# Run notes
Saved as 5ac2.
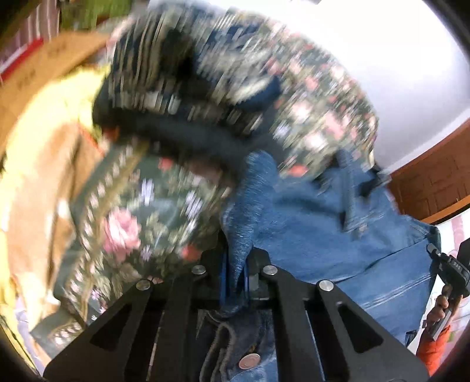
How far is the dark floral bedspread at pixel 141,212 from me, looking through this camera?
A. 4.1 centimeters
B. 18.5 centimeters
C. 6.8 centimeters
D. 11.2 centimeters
B. 18.5 centimeters
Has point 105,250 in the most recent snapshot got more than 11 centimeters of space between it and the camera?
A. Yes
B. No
A. Yes
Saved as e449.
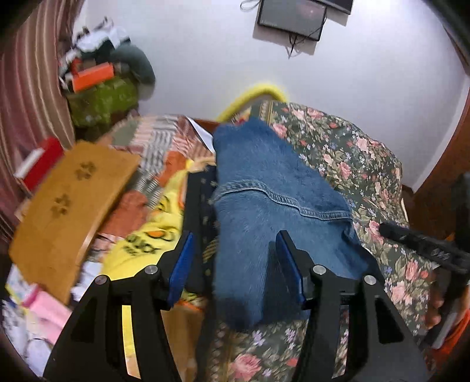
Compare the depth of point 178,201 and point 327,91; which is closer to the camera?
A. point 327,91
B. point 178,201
B. point 178,201
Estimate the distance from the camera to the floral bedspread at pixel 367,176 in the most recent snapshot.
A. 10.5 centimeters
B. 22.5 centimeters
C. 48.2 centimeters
C. 48.2 centimeters
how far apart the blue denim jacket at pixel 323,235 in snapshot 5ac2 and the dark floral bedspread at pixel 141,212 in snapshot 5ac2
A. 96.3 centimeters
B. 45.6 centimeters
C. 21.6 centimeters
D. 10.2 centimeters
C. 21.6 centimeters
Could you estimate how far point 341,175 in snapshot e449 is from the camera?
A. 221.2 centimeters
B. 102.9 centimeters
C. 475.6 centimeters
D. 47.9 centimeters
D. 47.9 centimeters
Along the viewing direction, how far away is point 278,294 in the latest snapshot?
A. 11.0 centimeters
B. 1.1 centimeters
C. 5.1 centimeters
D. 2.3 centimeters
A. 11.0 centimeters
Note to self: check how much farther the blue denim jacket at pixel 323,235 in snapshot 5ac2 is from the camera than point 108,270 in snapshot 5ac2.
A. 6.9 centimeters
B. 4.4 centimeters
B. 4.4 centimeters
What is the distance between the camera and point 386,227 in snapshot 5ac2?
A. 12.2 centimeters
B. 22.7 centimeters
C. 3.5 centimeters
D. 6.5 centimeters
B. 22.7 centimeters
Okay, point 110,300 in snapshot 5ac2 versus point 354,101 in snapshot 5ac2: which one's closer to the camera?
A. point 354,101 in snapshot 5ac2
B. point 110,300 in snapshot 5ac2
B. point 110,300 in snapshot 5ac2
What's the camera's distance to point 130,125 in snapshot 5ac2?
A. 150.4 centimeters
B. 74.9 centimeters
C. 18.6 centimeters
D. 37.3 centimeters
C. 18.6 centimeters
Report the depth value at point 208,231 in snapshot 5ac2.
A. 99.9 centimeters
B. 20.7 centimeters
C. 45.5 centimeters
B. 20.7 centimeters
